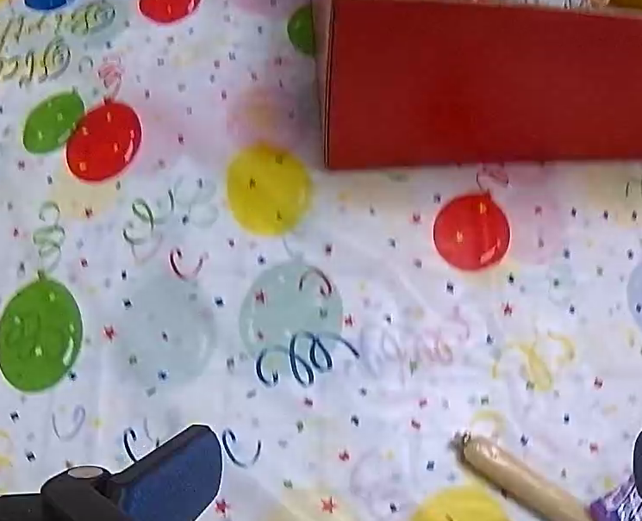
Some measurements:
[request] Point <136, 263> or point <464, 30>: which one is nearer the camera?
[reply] Point <464, 30>
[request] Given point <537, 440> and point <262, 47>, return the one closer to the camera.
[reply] Point <537, 440>
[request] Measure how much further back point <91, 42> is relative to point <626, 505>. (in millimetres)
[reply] 138 millimeters
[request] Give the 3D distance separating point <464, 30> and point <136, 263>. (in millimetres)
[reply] 174 millimeters
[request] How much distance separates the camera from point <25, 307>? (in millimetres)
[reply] 279 millimeters
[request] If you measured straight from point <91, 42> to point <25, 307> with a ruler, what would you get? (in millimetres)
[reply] 173 millimeters
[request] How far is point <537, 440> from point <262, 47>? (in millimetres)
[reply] 256 millimeters
